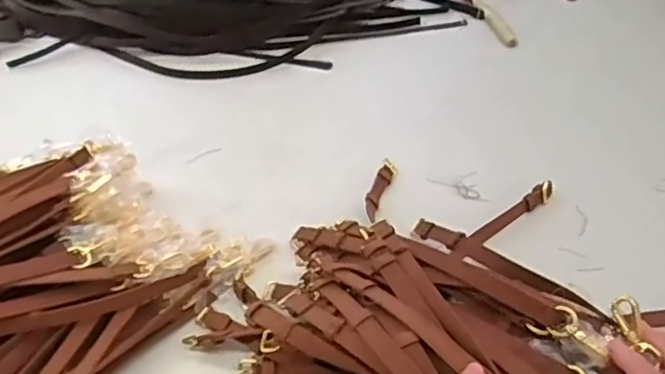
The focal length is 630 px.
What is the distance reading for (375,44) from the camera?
1.019 m

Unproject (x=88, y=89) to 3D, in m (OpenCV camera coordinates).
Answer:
(-0.398, -0.156, 1.052)

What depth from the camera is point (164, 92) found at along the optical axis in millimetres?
998

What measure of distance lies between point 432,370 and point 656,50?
0.479 metres

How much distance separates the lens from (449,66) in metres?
1.006

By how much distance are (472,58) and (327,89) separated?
0.230 m

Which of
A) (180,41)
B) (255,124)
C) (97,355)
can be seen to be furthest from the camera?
(180,41)

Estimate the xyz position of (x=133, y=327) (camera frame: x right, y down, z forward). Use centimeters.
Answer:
(-18.9, 13.4, 59.3)

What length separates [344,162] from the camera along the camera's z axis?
0.817 meters

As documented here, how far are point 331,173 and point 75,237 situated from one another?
313 mm

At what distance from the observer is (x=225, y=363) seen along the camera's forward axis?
56.4 centimetres

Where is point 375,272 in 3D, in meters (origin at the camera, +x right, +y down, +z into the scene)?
(0.036, 0.074, 0.541)

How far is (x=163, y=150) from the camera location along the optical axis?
34.81 inches

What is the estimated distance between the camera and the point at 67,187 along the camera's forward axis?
0.625m

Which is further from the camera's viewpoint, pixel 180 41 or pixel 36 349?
pixel 180 41

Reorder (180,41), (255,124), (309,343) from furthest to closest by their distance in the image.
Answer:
(180,41) > (255,124) > (309,343)

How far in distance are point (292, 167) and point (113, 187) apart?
0.832ft

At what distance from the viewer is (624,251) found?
63.2 cm

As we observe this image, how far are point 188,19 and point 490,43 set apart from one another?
1.652 feet

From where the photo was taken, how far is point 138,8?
1.132 metres

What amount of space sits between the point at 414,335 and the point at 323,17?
696 mm

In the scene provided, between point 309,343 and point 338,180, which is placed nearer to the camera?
point 309,343
